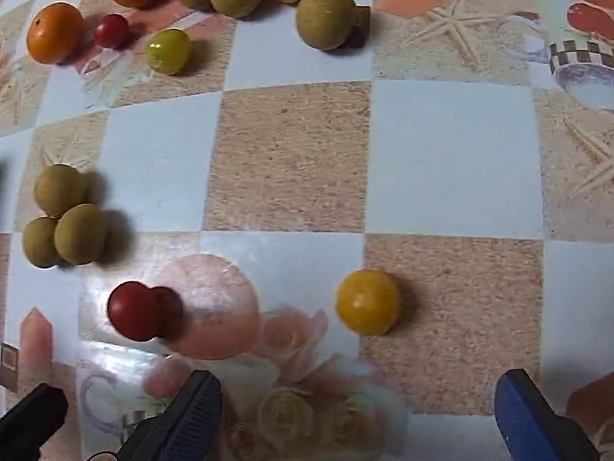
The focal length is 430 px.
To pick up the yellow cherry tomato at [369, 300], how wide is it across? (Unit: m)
0.022 meters
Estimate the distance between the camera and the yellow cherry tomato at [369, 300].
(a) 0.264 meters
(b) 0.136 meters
(b)
